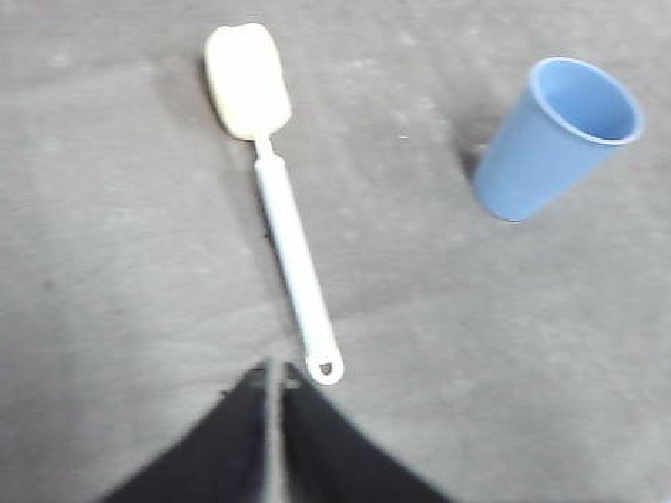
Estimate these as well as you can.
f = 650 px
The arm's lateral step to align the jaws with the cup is 18.9 centimeters to the right.
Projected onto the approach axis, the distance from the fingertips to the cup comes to 32.2 centimeters.
